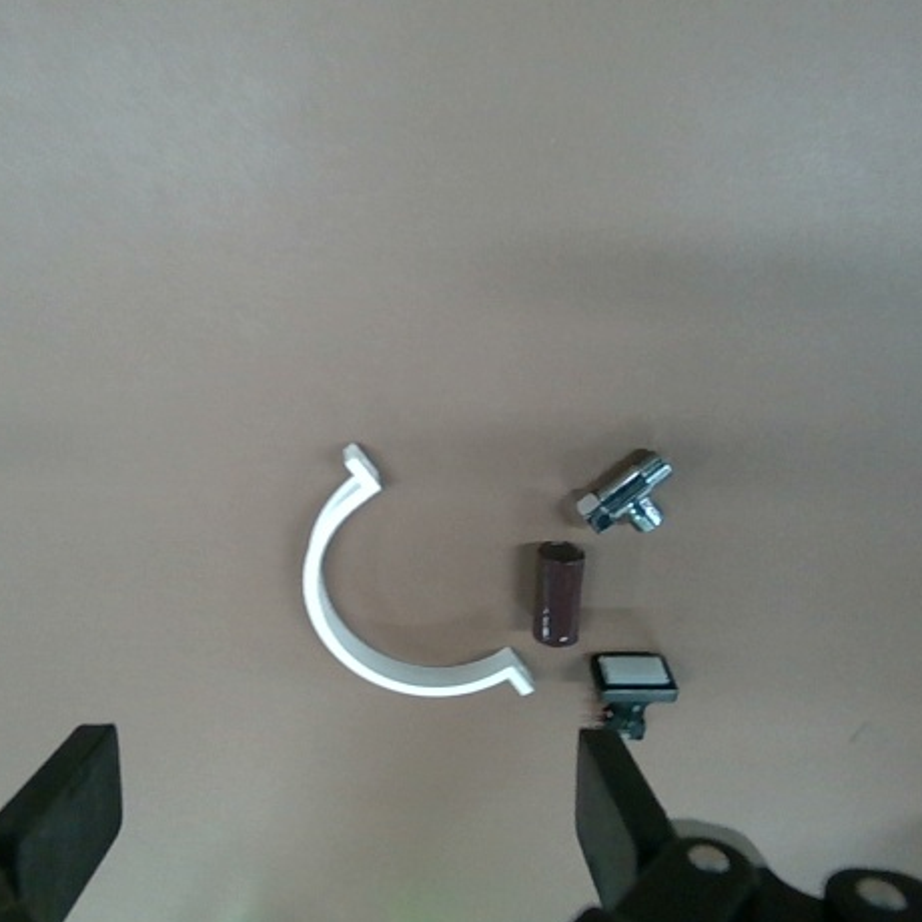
You're looking through the wrist camera. How would you move to aim straight at the metal fitting located at (x=620, y=500)? Report lengths in centimetres. No need to be exact. Answer in JSON. Use signs: + is right and up. -> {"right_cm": 14, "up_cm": 2}
The metal fitting located at (x=620, y=500) — depth? Report lengths in centimetres. No need to be exact. Answer in JSON. -> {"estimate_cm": 46}
For the next grasp on the white curved clamp located at (x=419, y=680), shift left or shift right? Answer in JSON. -> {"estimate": "right"}
What's the distance from my viewpoint to the white curved clamp located at (x=419, y=680)? Report lengths in centimetres. No need to be exact. Answer in JSON. -> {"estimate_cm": 51}
